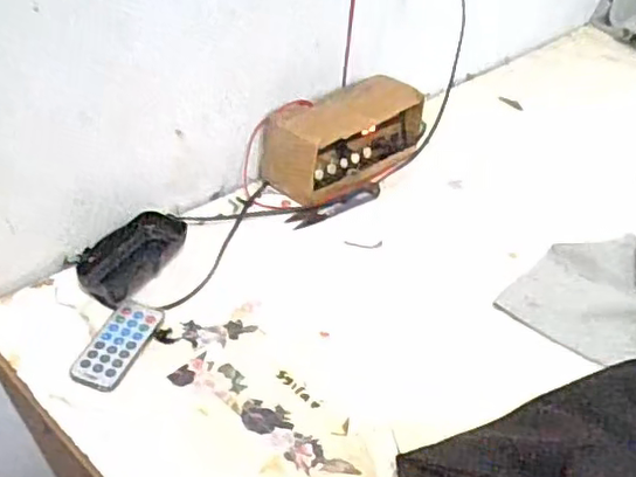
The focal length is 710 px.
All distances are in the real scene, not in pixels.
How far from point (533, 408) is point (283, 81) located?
1.302 feet

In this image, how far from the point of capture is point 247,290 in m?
0.614

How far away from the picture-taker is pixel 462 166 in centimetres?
78.6

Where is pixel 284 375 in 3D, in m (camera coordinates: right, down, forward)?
(-0.026, 0.106, 0.545)

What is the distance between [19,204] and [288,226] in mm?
248

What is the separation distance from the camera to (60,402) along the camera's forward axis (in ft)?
1.653

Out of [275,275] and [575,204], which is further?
[575,204]

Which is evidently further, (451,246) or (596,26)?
(596,26)

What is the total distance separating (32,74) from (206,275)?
217 millimetres

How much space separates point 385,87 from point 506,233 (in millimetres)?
200

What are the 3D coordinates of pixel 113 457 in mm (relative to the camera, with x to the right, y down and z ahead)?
(-138, 148, 476)

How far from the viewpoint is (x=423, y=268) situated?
0.657 m

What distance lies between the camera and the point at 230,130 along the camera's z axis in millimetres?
690

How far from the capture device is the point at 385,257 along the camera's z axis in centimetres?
66.4

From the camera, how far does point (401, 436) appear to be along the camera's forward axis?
0.509 meters

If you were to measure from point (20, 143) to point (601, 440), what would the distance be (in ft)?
1.521

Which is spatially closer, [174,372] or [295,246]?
[174,372]

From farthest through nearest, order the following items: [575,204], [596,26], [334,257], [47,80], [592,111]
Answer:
[596,26] → [592,111] → [575,204] → [334,257] → [47,80]

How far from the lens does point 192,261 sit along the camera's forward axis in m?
0.629

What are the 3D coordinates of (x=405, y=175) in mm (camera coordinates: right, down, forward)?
(93, -67, 763)

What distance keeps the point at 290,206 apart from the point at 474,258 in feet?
0.618

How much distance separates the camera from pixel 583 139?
859 millimetres

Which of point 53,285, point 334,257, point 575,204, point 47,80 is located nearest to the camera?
point 47,80
